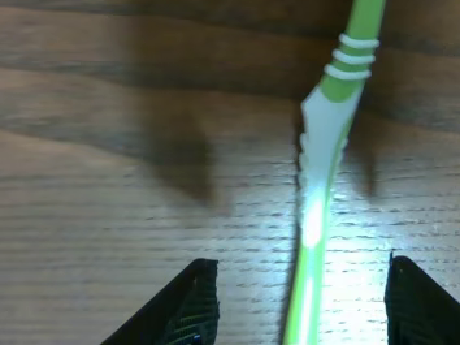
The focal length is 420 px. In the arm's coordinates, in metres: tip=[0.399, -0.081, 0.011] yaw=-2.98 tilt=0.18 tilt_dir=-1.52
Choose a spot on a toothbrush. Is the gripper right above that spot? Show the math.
Toothbrush: pixel (330, 104)
Spot straight below the gripper: (286, 234)
Gap right in the picture: about 0.009 m
Gap up in the picture: about 0.039 m
Picture right, in the arm's axes = (cos(yaw), sin(yaw)) = (cos(-2.98), sin(-2.98)) = (-0.987, -0.161)
Picture up, in the arm's axes = (-sin(yaw), cos(yaw)) = (0.161, -0.987)
Move = gap right * picture right + gap up * picture up = 0.009 * (-0.987, -0.161) + 0.039 * (0.161, -0.987) = (-0.003, -0.040) m
New position = tip + move = (0.399, -0.081) + (-0.003, -0.040) = (0.396, -0.121) m
Length of the move = sqrt((-0.003)^2 + (-0.040)^2) = 0.040 m
Lined up (within 0.02 m)? 0.040 >= 0.02, so no
